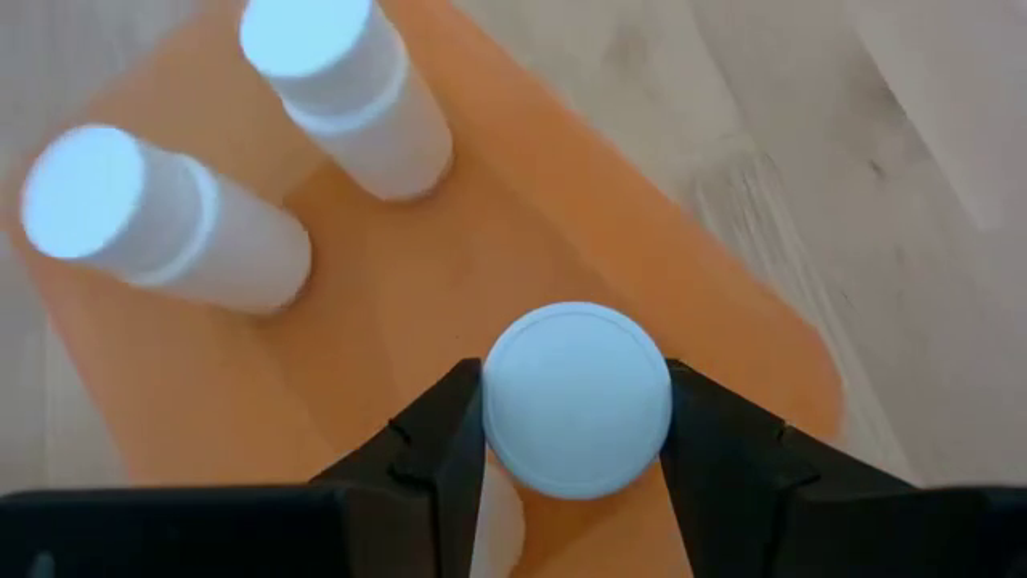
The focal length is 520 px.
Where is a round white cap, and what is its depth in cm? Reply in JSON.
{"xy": [575, 378], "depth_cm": 9.4}
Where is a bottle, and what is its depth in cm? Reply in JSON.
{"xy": [323, 45], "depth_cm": 12.8}
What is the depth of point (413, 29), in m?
0.203
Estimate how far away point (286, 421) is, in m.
0.176
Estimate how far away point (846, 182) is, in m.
0.163
